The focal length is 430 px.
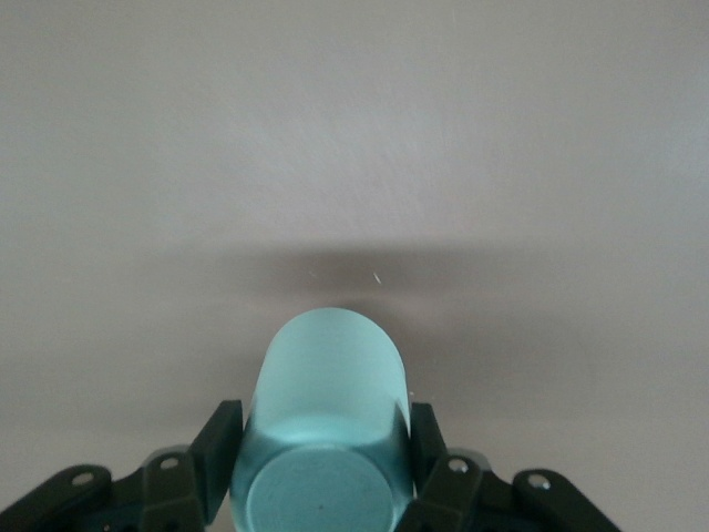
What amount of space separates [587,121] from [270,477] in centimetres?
26.0

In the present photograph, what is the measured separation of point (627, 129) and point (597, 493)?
24.3 centimetres

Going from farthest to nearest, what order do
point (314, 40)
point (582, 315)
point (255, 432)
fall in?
point (582, 315) → point (314, 40) → point (255, 432)

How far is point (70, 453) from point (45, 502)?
0.760ft

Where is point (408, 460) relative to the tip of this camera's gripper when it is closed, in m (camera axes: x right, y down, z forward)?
(0.027, 0.001, -0.029)

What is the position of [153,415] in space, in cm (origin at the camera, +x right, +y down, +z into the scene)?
(-13.4, 9.7, 28.0)

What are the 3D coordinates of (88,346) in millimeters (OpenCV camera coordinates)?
(-173, 51, 273)

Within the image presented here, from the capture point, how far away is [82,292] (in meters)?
0.269

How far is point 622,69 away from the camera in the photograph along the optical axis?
0.835 feet

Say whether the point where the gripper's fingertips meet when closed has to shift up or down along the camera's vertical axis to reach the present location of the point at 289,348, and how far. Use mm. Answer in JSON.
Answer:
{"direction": "up", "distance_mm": 26}

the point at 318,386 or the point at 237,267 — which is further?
the point at 237,267

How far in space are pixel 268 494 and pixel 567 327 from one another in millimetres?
223

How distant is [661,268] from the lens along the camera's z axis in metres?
0.271

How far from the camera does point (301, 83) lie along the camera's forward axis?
0.253 m

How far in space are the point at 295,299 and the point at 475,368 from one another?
0.125 m

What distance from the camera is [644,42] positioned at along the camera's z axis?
25.3cm

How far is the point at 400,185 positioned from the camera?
10.33 inches

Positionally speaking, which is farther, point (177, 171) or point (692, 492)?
point (692, 492)

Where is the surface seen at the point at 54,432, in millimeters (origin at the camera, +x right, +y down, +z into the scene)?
(-200, 109, 281)

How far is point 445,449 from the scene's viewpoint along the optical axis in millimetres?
123

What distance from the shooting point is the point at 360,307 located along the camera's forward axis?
0.272 m

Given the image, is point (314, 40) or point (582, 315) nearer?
point (314, 40)

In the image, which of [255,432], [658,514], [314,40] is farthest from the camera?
[658,514]

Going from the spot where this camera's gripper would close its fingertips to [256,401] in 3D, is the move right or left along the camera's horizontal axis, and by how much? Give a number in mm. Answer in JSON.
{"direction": "left", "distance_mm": 25}

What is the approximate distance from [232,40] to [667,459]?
390 mm

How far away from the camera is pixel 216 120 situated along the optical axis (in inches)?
10.05

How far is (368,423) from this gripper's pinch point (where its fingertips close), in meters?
0.035
